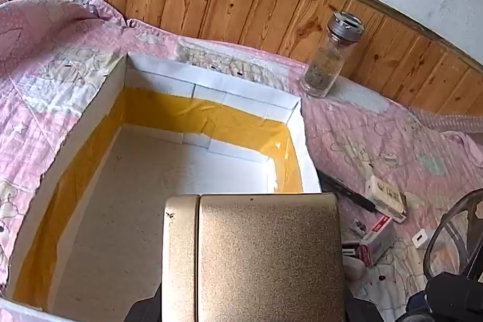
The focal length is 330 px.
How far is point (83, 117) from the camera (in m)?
0.261
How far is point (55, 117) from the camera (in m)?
0.401
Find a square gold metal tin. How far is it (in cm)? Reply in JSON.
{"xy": [254, 271], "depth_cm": 8.6}
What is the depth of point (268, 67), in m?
0.679
